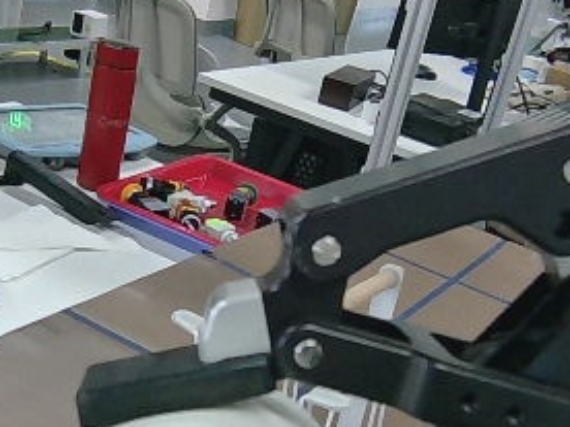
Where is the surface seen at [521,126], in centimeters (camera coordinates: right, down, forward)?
(4.7, -1.7, 19.4)

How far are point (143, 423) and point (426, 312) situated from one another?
97.7 centimetres

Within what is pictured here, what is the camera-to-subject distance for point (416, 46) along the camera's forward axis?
4.599 feet

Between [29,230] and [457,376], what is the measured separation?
114.2cm

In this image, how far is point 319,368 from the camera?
0.177 metres

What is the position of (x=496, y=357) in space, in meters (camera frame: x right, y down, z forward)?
(0.041, 0.028, 0.186)

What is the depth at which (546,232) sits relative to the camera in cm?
18.3

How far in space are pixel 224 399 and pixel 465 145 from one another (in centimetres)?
6.8

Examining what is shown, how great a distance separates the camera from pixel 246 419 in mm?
178

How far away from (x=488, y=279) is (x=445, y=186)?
1.117 metres

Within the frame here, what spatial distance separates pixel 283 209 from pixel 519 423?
0.059 meters

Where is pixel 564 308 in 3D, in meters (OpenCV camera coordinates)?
(0.053, 0.018, 0.183)

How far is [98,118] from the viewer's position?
1412 mm

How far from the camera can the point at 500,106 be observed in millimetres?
2010

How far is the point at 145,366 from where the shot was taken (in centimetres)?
17.9

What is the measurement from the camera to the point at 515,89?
258.0 cm

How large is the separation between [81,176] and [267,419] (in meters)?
1.304

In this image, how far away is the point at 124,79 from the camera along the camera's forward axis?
1.396 metres
